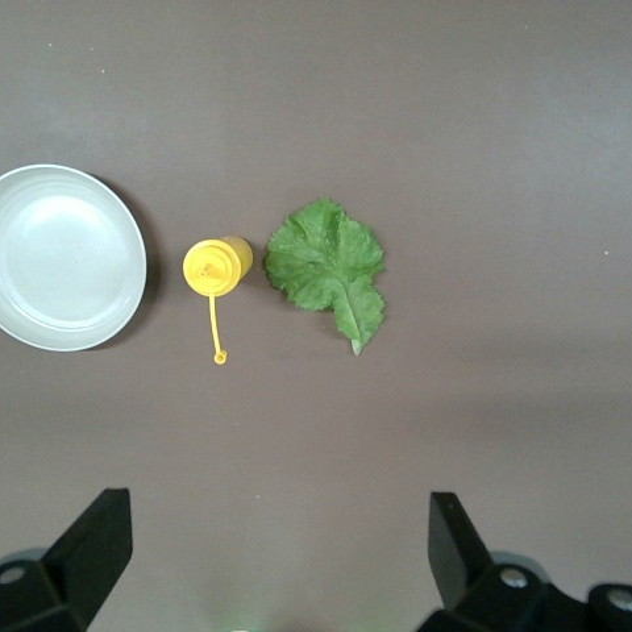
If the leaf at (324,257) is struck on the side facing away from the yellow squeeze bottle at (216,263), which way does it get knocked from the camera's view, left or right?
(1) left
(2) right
1
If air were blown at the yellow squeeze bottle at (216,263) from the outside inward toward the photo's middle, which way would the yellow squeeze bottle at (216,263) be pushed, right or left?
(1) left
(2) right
2
